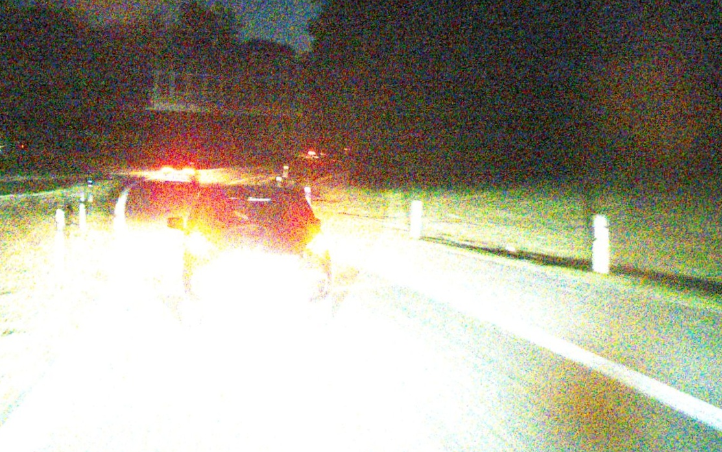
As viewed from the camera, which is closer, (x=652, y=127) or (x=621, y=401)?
(x=621, y=401)

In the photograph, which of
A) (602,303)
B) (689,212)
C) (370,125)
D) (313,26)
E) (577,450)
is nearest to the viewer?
(577,450)

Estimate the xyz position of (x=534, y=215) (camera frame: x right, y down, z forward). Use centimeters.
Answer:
(604, -36, 3682)

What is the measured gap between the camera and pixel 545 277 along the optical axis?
17.7m

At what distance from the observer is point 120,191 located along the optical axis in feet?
165

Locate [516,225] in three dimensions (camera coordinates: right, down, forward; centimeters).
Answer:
(491, -2, 3327)

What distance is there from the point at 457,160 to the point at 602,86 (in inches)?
337

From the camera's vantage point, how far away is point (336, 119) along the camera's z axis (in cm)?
5724

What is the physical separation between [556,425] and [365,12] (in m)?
55.6

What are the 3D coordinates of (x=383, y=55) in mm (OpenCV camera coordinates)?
(1109, -7985, 51296)

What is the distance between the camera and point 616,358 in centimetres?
931

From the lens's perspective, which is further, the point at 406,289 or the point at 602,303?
the point at 406,289

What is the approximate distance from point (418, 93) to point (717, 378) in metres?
39.9

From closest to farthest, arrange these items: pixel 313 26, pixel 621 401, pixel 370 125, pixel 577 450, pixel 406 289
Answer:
pixel 577 450 → pixel 621 401 → pixel 406 289 → pixel 370 125 → pixel 313 26

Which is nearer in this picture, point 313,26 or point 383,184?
point 383,184

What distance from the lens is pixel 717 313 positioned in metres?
12.9

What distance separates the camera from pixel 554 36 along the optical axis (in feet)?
162

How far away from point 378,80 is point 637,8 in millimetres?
13051

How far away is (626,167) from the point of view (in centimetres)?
4721

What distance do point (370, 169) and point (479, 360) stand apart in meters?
45.0

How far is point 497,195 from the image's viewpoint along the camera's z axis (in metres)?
46.3

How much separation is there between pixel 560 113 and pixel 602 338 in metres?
37.3

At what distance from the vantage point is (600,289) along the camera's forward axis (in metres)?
15.8
